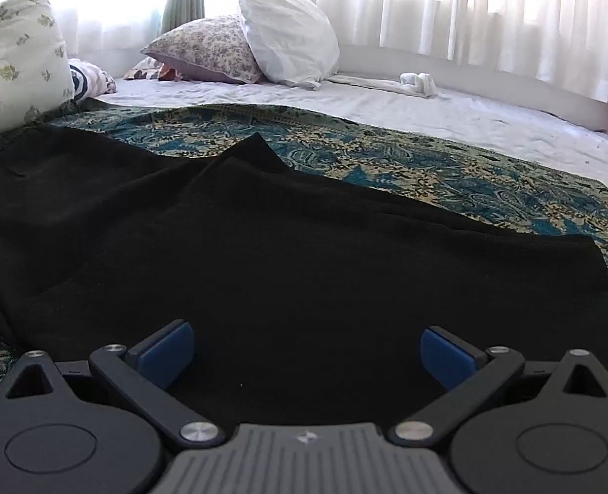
Seen from the camera, the surface at column 497, row 19 lies at a depth of 1248 mm.
From the lens, the surface at column 318, row 296 is about 185 mm away.
Measured from the camera, the surface at column 210, row 118 is 551 mm away.
The depth of the surface at column 39, row 25 exceeds that of the surface at column 452, row 221 by 284 mm.
The surface at column 74, row 175 sits 295 mm from the camera.
From the viewpoint of this photo, the surface at column 563, row 7 is 1089 mm away.
